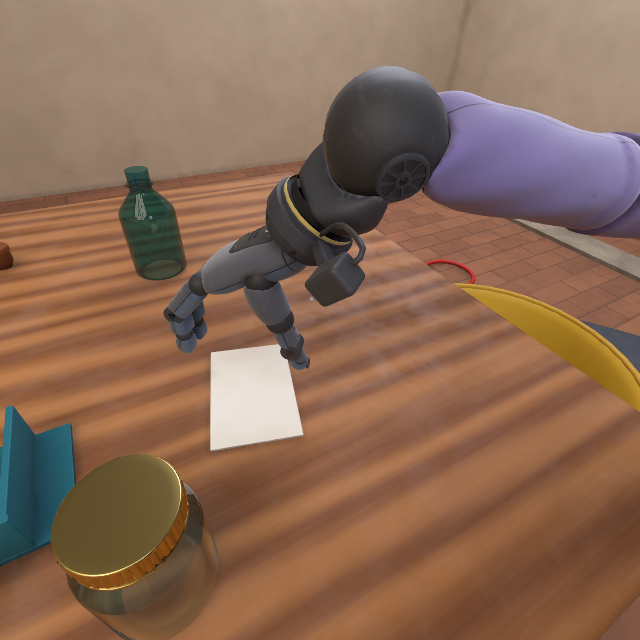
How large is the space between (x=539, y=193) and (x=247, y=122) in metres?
3.25

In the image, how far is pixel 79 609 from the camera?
235mm

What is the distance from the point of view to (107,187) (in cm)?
280.7

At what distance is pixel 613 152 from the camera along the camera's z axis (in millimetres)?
255

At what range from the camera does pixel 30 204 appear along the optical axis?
253.2 cm

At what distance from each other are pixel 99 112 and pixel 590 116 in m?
3.49

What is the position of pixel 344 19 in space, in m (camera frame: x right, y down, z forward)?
(0.191, -2.340, 2.955)

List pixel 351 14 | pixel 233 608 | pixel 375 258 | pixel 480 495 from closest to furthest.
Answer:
1. pixel 233 608
2. pixel 480 495
3. pixel 375 258
4. pixel 351 14

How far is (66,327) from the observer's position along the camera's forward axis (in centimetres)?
43.6

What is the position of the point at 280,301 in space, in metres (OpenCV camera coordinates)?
(-0.029, -0.014, 0.282)

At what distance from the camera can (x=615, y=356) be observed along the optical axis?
3.520 feet

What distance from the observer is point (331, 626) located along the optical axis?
0.23m

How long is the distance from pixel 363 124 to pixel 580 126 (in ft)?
11.83

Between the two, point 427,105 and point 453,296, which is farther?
point 453,296

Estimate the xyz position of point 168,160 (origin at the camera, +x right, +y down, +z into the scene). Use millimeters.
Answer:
(-1161, -1222, 2907)

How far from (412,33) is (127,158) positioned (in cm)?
261.4

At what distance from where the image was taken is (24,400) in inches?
14.00

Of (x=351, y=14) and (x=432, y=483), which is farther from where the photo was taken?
(x=351, y=14)

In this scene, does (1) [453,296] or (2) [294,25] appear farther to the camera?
(2) [294,25]

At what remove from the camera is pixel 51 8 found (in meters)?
2.16

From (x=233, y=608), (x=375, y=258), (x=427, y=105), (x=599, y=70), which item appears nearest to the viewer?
(x=427, y=105)

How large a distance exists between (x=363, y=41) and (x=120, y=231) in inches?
132.44

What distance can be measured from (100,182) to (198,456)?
3.08 meters
